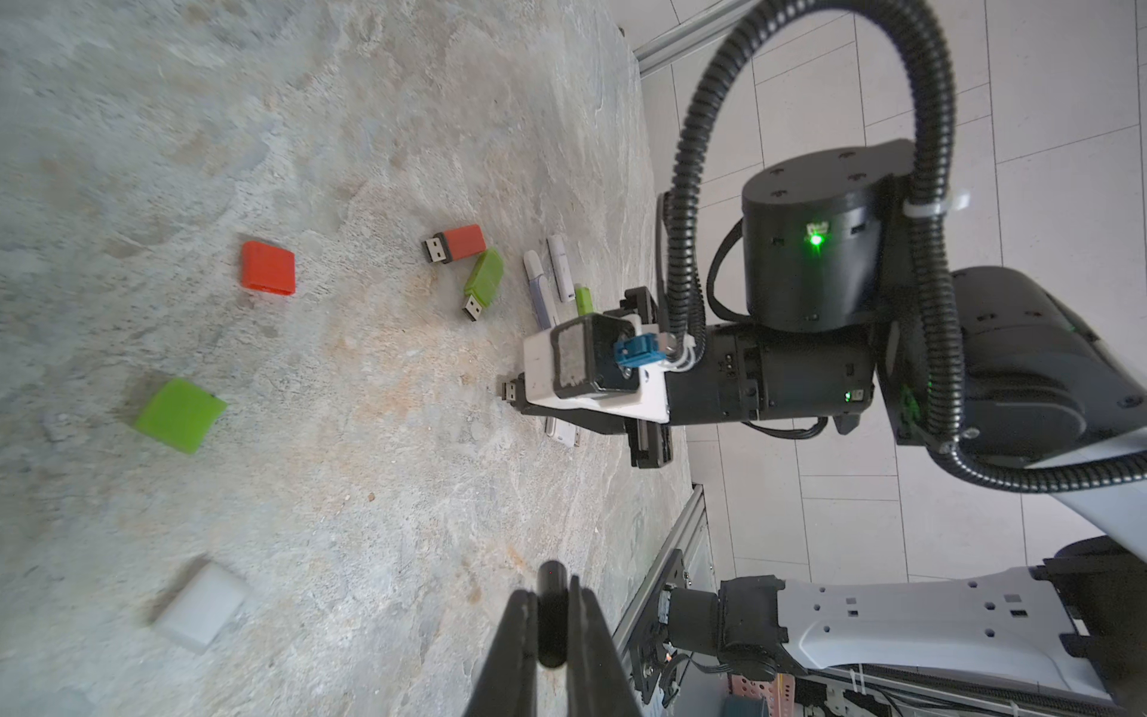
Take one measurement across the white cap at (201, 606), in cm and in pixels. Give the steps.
True span ~ 1.8 cm
Edge pixels: (180, 589), (224, 625)
Apparent span = sqrt((224 - 180)**2 + (625 - 589)**2) = 57 px
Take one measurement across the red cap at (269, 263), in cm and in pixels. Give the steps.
True span ~ 1.8 cm
Edge pixels: (265, 292), (272, 246)
Apparent span = sqrt((272 - 265)**2 + (292 - 246)**2) = 47 px
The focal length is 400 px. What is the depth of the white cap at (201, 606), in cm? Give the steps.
Depth = focal length * true span / apparent span = 400 * 1.8 / 57 = 12.6 cm
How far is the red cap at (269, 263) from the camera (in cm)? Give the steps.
Depth = focal length * true span / apparent span = 400 * 1.8 / 47 = 15.3 cm
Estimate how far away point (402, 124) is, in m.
0.224
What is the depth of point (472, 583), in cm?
23.6
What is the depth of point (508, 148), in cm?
31.1
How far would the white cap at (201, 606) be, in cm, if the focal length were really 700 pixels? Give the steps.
Depth = focal length * true span / apparent span = 700 * 1.8 / 57 = 22.1 cm
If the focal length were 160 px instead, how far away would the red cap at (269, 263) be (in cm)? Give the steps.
Depth = focal length * true span / apparent span = 160 * 1.8 / 47 = 6.1 cm
